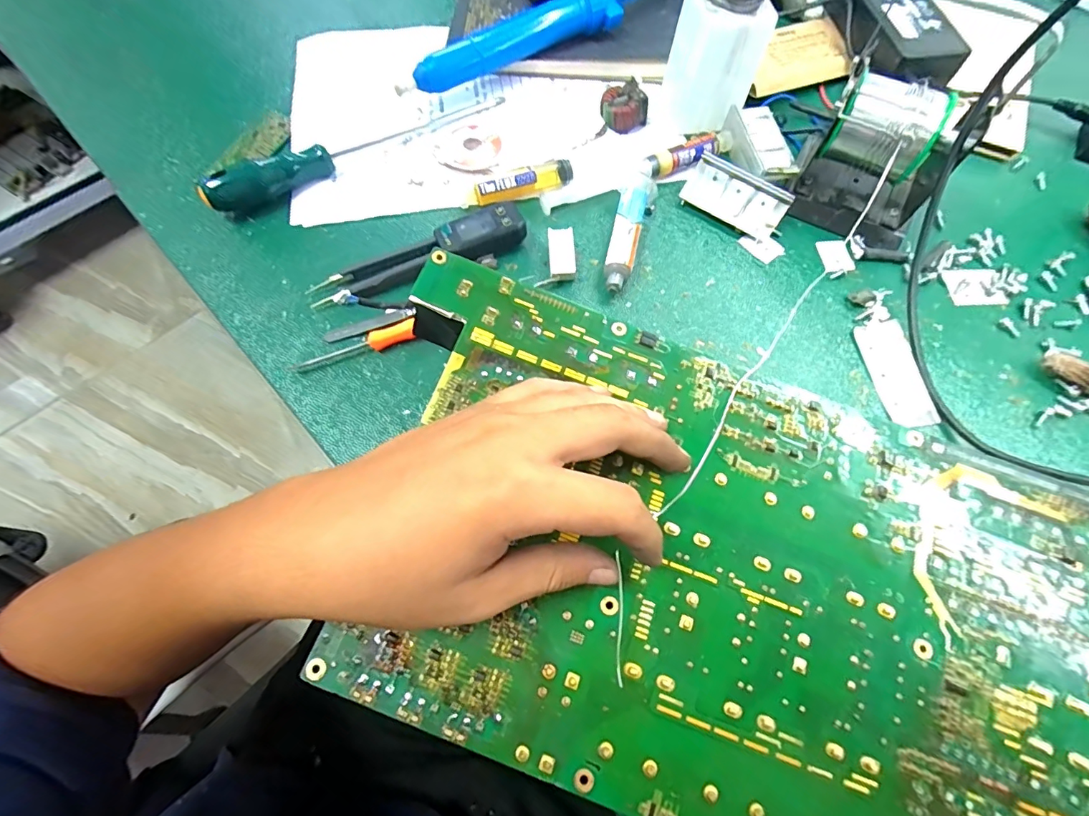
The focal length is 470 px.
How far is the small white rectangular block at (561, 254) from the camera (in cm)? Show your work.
Edge pixels: (560, 228), (563, 280)
Real span parallel to the image plane: about 3.5 cm
Span in the image = sqrt((563 - 560)^2 + (280 - 228)^2) = 52 px
Distance from the camera = focal length * real span / span in the image = 470 * 3.5 / 52 = 31.6 cm
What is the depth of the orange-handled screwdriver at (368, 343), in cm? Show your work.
Edge pixels: (296, 369), (414, 327)
Real span parallel to the image plane: about 7.8 cm
Span in the image = sqrt((414 - 296)^2 + (369 - 327)^2) = 125 px
Distance from the camera = focal length * real span / span in the image = 470 * 7.8 / 125 = 29.3 cm
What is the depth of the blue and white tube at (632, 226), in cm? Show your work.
Edge pixels: (645, 175), (607, 290)
Real span parallel to the image plane: about 8.4 cm
Span in the image = sqrt((645 - 607)^2 + (290 - 175)^2) = 121 px
Distance from the camera = focal length * real span / span in the image = 470 * 8.4 / 121 = 32.6 cm
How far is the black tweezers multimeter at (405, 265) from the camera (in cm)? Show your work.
Edge pixels: (309, 292), (525, 220)
Real span parallel to the image plane: about 15.1 cm
Span in the image = sqrt((525 - 309)^2 + (292 - 220)^2) = 228 px
Distance from the camera = focal length * real span / span in the image = 470 * 15.1 / 228 = 31.1 cm
